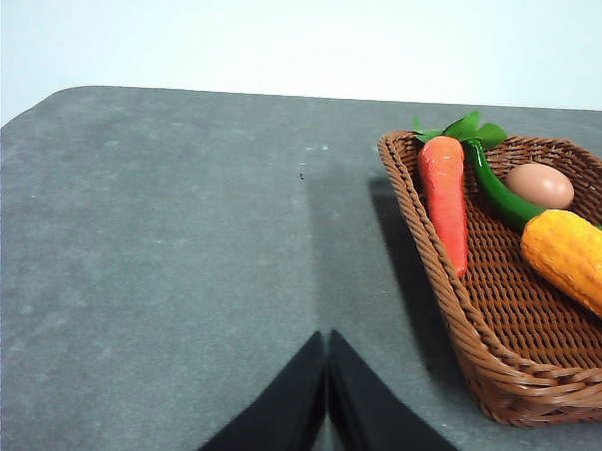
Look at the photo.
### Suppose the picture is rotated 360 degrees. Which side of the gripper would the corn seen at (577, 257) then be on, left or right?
Right

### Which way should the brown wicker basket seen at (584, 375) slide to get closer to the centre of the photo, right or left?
Left

